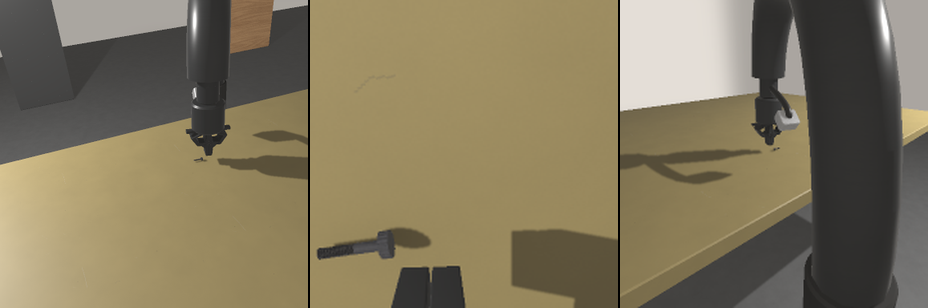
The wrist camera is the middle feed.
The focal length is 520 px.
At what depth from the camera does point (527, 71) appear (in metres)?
0.11

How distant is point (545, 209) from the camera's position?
0.426 ft

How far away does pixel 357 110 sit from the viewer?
112mm

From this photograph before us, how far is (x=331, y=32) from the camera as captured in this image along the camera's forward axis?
0.334 ft

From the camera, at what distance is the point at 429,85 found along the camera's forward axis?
109 millimetres

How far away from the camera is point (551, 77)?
10.7 cm

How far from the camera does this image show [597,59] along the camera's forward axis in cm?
10.5
